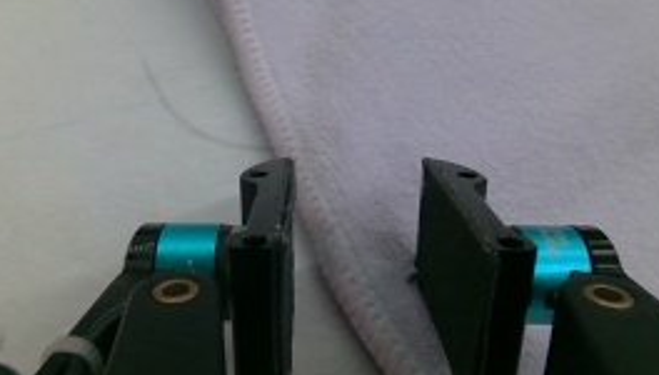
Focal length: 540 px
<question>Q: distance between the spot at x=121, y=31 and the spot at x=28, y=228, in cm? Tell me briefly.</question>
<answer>Somewhere around 6.0 cm.</answer>
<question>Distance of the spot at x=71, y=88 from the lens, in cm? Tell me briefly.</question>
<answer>Close to 12.9 cm.</answer>
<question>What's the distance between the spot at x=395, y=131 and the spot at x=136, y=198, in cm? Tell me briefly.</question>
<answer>Close to 6.0 cm.</answer>
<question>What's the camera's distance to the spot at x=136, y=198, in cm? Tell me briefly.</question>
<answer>It's 11.6 cm away.</answer>
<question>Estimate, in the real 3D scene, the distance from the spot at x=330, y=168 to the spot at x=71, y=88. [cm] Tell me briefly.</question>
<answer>I get 6.9 cm.</answer>
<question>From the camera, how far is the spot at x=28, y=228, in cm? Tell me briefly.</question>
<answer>It's about 10.9 cm away.</answer>
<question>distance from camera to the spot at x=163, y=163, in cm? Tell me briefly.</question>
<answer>12.2 cm or so.</answer>
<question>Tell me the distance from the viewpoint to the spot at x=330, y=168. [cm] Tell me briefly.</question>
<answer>Depth: 11.0 cm.</answer>
